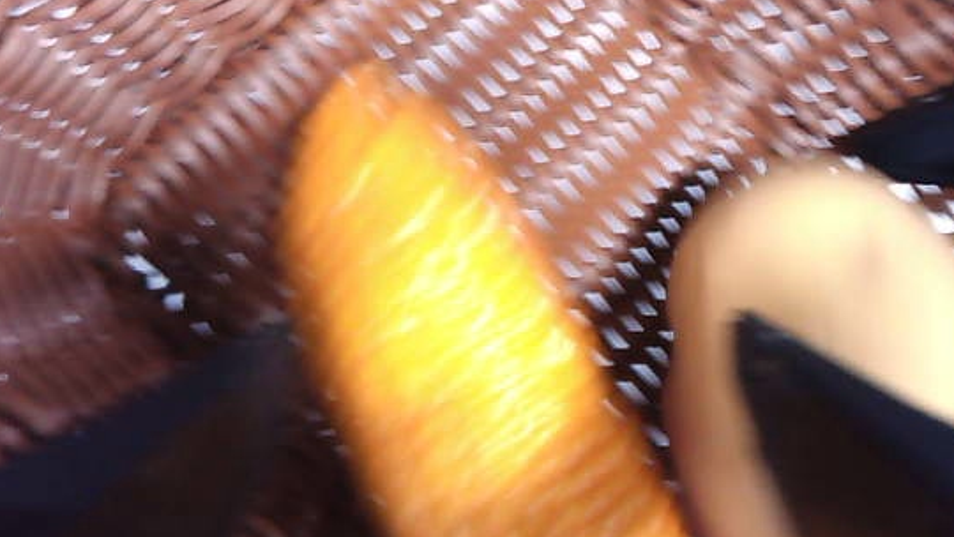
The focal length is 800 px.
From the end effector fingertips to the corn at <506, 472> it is 2.4 centimetres.
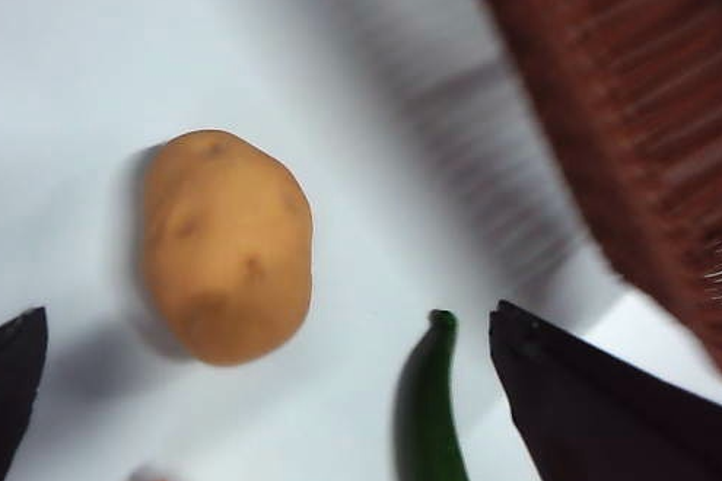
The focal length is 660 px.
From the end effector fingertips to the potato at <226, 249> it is 9.6 centimetres.
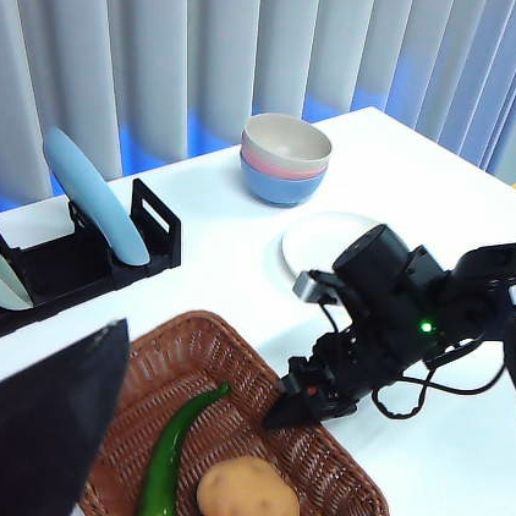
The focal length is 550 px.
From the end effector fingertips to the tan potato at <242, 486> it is 39.4 centimetres.
